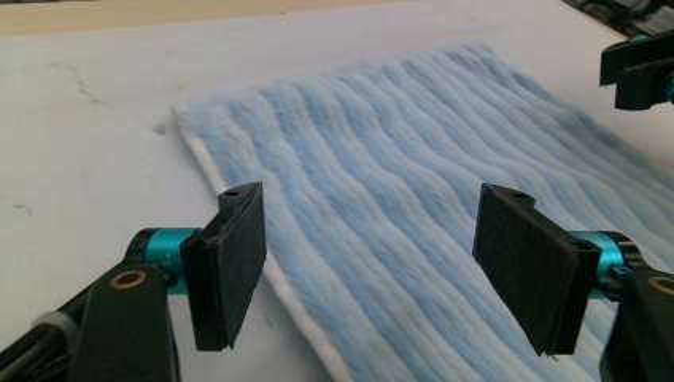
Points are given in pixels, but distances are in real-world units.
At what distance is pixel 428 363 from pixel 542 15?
0.430m

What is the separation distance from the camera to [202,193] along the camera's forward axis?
14.7 cm

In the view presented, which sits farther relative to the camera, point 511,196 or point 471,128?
point 471,128

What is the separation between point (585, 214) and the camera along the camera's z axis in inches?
7.48

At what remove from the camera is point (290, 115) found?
0.190 m

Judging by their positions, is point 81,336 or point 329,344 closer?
point 81,336

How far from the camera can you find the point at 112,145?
15.2cm

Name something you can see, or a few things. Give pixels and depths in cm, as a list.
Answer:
- white hem (291, 301): 12.5 cm

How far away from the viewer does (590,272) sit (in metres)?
0.065

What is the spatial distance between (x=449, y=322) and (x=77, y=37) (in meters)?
0.243

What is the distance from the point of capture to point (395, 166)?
182 mm

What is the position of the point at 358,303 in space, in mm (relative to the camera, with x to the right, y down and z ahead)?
(8, 42, 130)

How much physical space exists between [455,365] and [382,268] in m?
0.043

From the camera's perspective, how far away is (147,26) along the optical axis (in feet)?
0.706

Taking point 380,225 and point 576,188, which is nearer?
point 380,225

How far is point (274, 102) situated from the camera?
0.194 m

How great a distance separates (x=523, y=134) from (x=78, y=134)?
0.251 meters

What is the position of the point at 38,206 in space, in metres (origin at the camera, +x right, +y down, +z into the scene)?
(-0.112, 0.006, 0.128)
